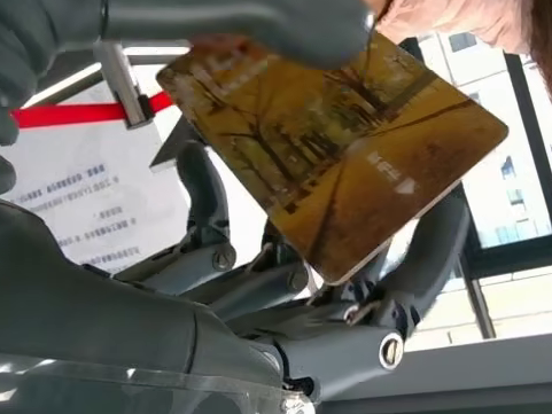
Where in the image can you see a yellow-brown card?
(334, 146)

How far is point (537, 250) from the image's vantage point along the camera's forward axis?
3362 millimetres

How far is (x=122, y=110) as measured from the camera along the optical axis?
1.438 meters

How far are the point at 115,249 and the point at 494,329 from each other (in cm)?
296.7

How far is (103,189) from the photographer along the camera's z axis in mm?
3554

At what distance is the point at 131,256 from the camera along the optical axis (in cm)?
360.4

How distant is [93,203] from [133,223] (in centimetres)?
34.4

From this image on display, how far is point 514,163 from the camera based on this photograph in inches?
133.10

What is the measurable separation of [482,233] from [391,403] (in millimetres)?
1475

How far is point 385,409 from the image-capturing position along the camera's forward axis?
366.3cm

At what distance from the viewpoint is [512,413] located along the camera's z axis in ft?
10.151

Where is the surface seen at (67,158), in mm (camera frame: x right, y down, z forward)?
(-1413, -332, 3633)

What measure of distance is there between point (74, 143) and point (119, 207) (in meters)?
0.533

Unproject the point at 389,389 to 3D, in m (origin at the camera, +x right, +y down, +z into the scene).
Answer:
(0.885, 1.421, 3.757)

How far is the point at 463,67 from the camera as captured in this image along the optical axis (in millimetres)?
3459
